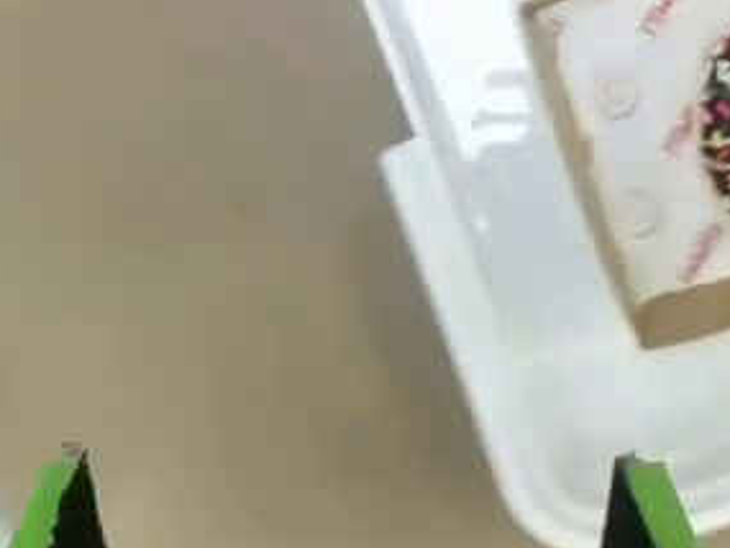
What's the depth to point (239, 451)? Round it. 40 centimetres
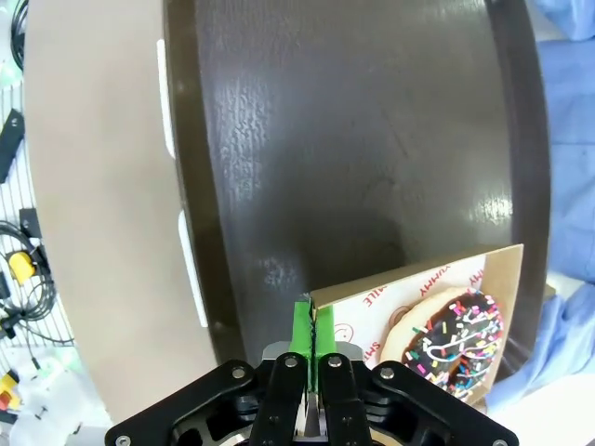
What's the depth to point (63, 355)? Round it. 59 centimetres
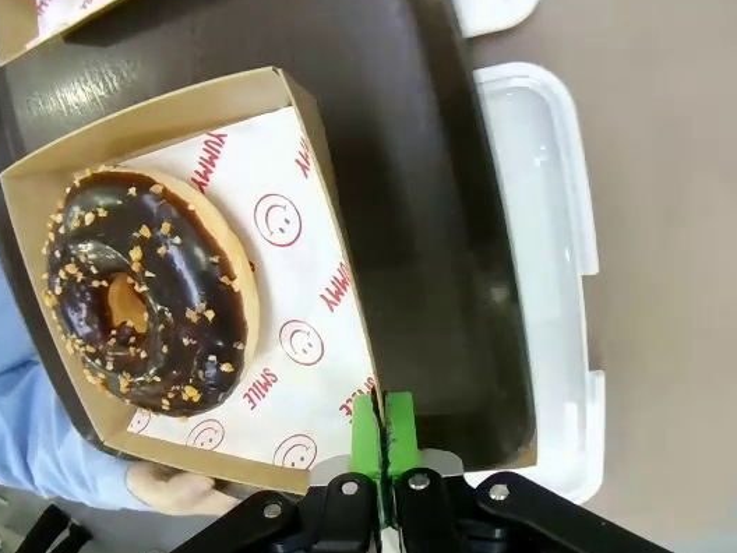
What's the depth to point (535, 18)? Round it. 35 centimetres
